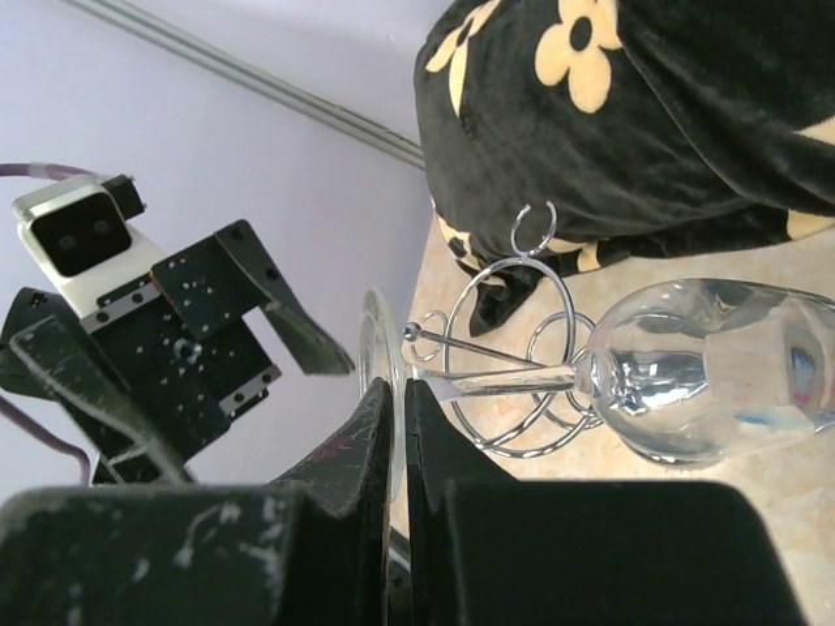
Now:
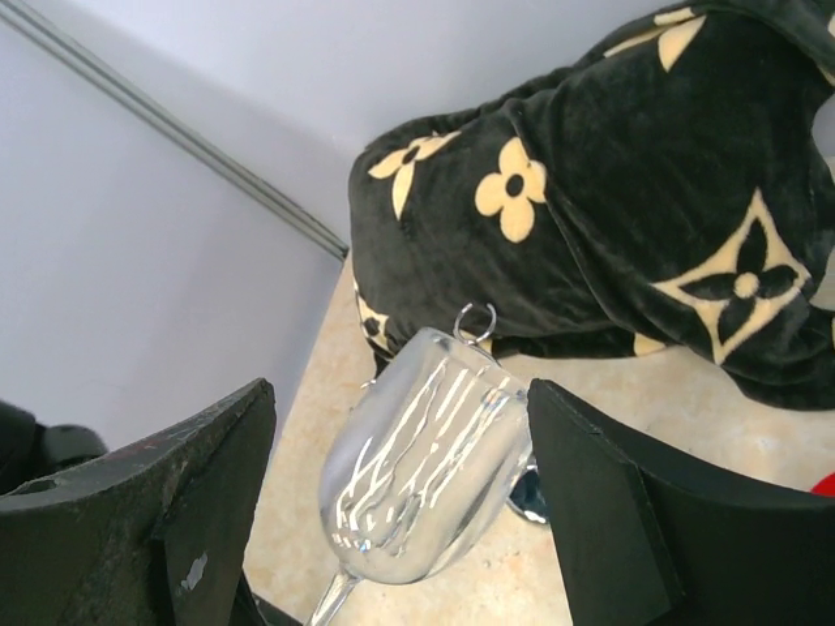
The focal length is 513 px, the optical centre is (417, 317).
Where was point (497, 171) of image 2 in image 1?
[558, 21]
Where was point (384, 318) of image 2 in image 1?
[466, 236]
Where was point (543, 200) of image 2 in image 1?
[618, 43]
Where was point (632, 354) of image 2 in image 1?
[785, 238]
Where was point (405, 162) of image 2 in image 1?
[459, 43]
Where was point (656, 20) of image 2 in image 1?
out of view
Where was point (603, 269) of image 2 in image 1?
[717, 124]
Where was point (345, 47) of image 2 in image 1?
out of view
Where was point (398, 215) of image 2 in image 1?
[457, 111]
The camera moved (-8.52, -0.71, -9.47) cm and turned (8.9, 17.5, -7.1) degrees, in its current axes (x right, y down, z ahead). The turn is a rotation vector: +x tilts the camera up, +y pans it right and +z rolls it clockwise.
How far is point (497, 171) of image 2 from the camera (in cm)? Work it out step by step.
In image 1: (558, 21)
Lens distortion: small
Corrected for the turn = (558, 21) rotated by (-8.9, -17.5, 7.1) degrees = (421, 137)
Shift in x = 421 - 497 = -76 px
Pixels from centre = 421 - 417 = 4 px
Depth = (focal length * move right - pixels from centre * move ahead) / shift = (513 * (-8.52) - 4 * (-9.47)) / (-76) = (-4370.76 - (-37.88)) / (-76) = -4332.88 / (-76) = 57.0 cm
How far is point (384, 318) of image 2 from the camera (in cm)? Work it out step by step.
In image 1: (466, 236)
Lens distortion: small
Corrected for the turn = (466, 236) rotated by (-8.9, -17.5, 7.1) degrees = (313, 313)
Shift in x = 313 - 384 = -71 px
Pixels from centre = 313 - 417 = -104 px
Depth = (focal length * move right - pixels from centre * move ahead) / shift = (513 * (-8.52) - (-104) * (-9.47)) / (-71) = (-4370.76 - 984.88) / (-71) = -5355.64 / (-71) = 75.4 cm
